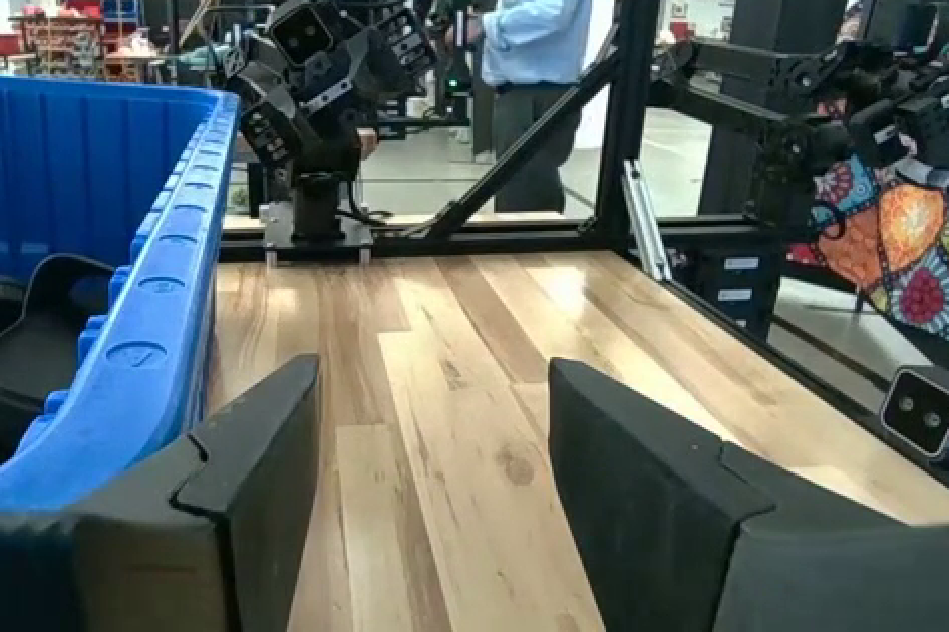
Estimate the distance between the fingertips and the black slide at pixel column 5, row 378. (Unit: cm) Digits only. 29.3
